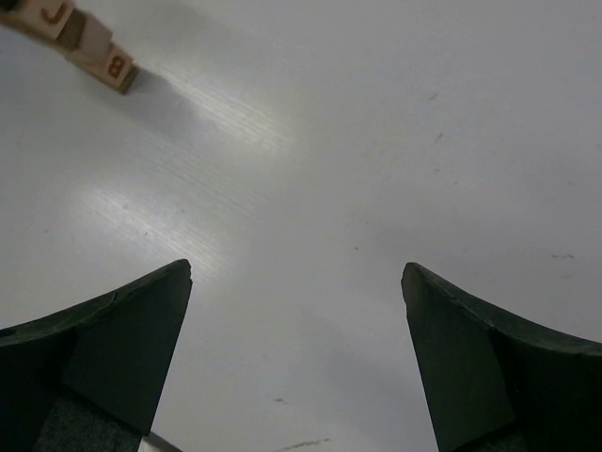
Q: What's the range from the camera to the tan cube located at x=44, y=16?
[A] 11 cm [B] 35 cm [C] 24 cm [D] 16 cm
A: [C] 24 cm
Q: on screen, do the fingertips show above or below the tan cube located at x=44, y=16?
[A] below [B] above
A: [A] below
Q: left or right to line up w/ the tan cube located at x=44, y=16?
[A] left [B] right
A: [A] left
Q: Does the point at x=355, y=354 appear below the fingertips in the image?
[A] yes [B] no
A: [A] yes
